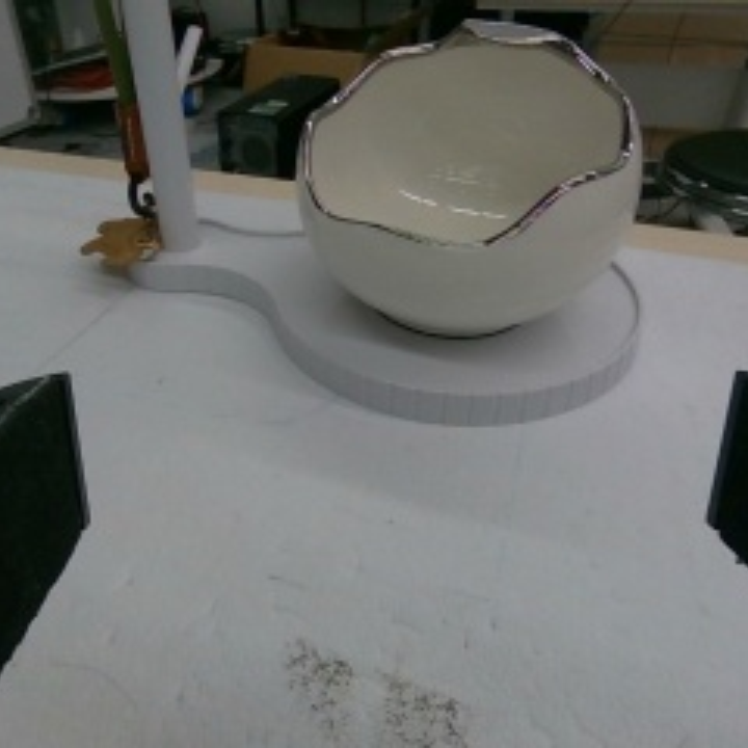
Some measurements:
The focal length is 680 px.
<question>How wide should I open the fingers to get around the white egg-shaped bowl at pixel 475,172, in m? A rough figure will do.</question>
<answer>Approximately 0.12 meters.</answer>
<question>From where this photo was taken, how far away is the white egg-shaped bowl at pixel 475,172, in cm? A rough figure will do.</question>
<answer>Approximately 31 centimeters.</answer>
